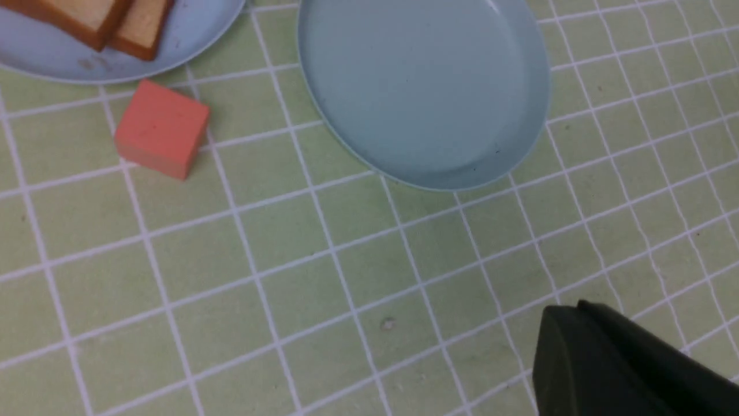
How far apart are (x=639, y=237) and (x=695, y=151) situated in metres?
0.108

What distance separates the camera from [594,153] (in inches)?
15.99

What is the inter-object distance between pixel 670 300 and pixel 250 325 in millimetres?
315

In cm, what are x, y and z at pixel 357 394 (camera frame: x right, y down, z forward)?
(-0.9, 10.4, 30.3)

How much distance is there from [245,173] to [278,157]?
0.023m

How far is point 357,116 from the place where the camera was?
339 mm

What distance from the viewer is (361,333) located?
311 mm

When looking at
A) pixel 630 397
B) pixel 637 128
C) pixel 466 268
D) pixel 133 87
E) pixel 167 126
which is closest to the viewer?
pixel 630 397

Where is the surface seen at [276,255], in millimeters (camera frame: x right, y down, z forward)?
(-56, 24, 303)

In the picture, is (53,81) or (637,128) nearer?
(53,81)

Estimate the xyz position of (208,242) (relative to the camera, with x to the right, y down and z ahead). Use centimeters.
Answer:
(-9.2, 1.5, 29.2)

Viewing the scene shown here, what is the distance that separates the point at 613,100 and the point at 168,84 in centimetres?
33.7

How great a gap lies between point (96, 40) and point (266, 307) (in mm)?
169

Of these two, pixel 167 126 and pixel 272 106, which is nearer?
pixel 167 126

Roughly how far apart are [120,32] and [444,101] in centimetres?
20.5

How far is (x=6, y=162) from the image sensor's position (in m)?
0.265

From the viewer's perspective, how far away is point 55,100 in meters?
0.280

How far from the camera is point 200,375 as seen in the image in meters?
0.276

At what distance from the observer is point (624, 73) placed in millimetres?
437

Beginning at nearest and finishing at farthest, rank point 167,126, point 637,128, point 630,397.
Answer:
point 630,397
point 167,126
point 637,128

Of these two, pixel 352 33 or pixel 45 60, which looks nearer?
pixel 45 60

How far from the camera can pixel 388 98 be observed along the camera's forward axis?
1.150ft

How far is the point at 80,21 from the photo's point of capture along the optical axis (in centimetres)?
27.2
